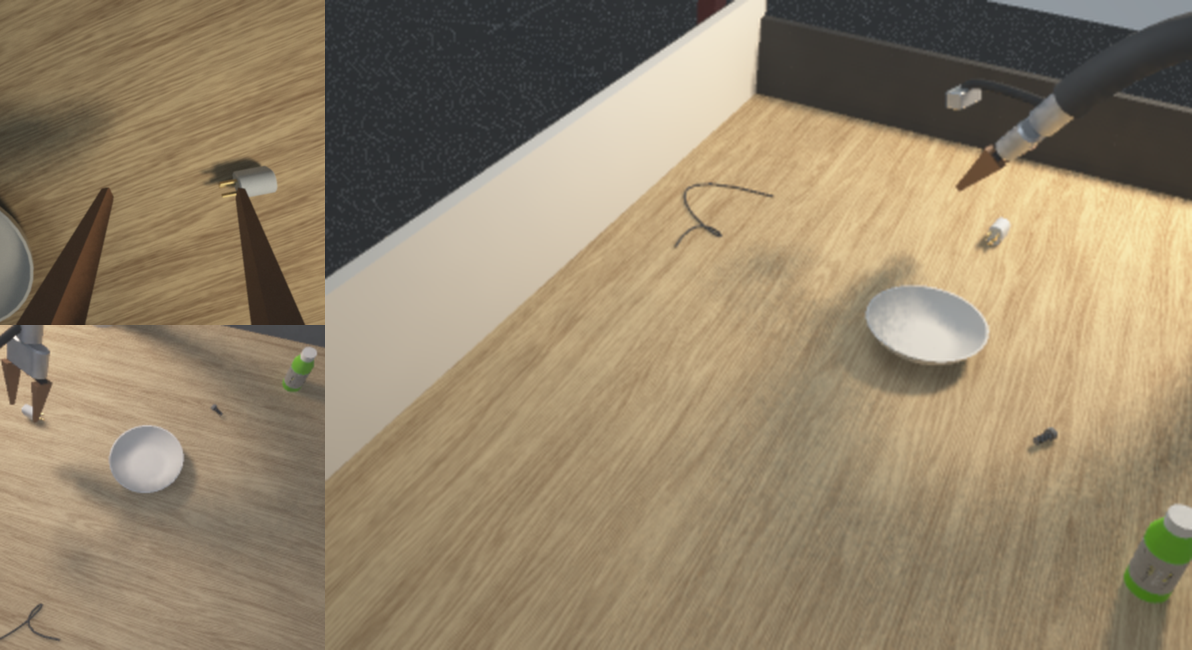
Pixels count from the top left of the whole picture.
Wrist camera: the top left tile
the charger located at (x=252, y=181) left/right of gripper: Right
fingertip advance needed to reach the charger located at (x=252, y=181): 6.2 cm
